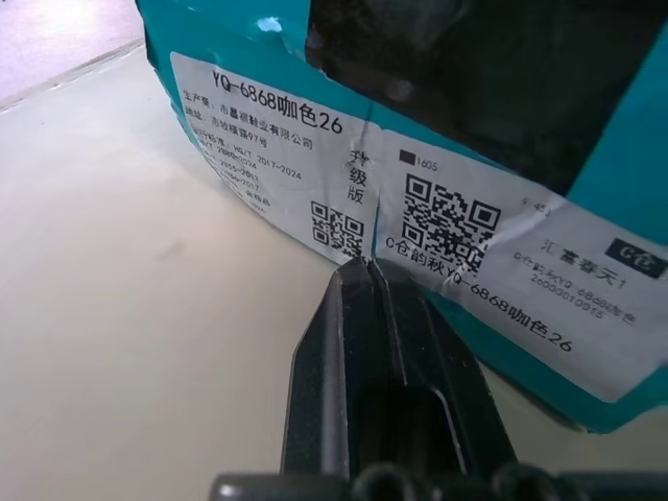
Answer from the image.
Q: Which lies at a shorter distance from the camera: pixel (181,176) or pixel (522,281)?
A: pixel (522,281)
Q: How much distance separates the camera from pixel (365,232)? Measure in inches. Round it.
A: 4 in
Q: Depth reading at pixel (305,44)? Measure in inches. Round it.
A: 3 in
Q: What's the distance from my viewpoint to pixel (595,355)? Measure in inches. Round it.
A: 3 in
Q: please estimate depth for pixel (614,363)
Measure in inches. Round it.
A: 3 in
Q: Estimate the camera's range to pixel (206,53). Measure in inches. Round it.
A: 3 in
